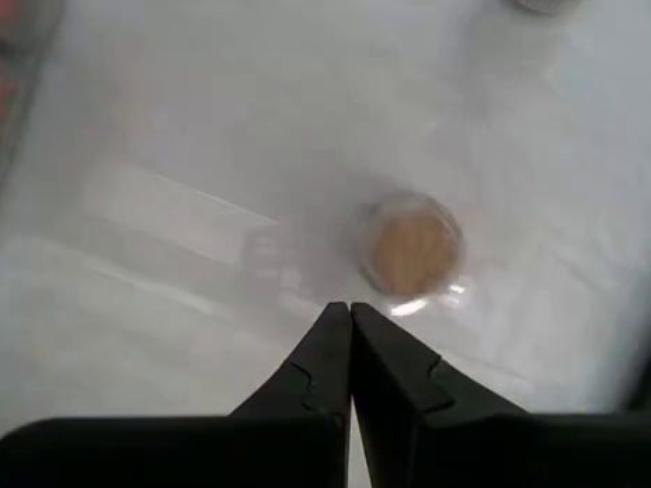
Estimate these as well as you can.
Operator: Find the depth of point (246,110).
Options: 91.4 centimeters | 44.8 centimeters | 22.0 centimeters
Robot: 22.0 centimeters
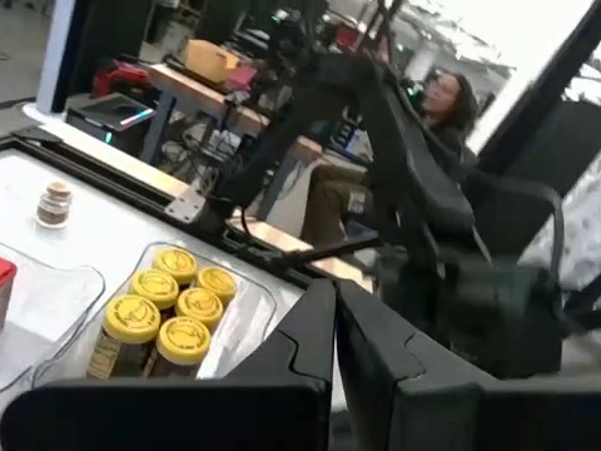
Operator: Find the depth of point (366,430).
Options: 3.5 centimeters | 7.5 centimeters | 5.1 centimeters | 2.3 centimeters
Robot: 7.5 centimeters
